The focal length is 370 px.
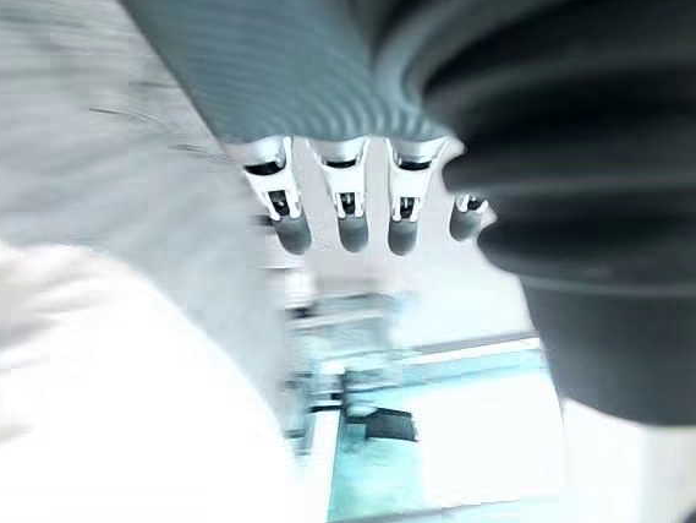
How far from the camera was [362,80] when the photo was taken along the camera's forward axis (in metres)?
0.07

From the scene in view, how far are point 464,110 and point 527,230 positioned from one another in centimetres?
2.7

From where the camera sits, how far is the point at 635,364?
7.2cm

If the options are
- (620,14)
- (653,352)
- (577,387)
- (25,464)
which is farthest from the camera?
(25,464)

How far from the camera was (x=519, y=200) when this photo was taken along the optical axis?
0.235ft

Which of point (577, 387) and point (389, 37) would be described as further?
point (577, 387)

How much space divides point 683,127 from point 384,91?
50mm

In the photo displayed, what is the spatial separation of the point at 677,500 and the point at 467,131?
0.12m

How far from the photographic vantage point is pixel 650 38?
46 mm

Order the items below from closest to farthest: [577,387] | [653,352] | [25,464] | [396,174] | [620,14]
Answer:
[620,14]
[653,352]
[577,387]
[396,174]
[25,464]

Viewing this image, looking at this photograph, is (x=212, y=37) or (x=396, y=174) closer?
(x=212, y=37)

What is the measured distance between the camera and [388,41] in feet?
0.21

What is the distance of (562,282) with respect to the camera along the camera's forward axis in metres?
0.07

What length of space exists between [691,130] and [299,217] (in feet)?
0.41

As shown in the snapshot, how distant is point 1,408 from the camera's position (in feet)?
0.69

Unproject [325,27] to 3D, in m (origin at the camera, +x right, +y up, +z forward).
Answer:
(-0.004, 0.040, 0.066)

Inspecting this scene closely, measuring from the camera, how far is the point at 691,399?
0.07 meters

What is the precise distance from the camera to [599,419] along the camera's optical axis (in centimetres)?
9.5

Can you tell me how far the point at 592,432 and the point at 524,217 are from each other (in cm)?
7.3

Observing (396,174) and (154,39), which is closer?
(154,39)

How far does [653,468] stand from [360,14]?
0.13m

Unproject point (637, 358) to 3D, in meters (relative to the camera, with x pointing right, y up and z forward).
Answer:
(0.059, -0.020, 0.071)

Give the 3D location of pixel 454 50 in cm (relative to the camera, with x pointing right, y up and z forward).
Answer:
(1.7, 3.3, 6.0)
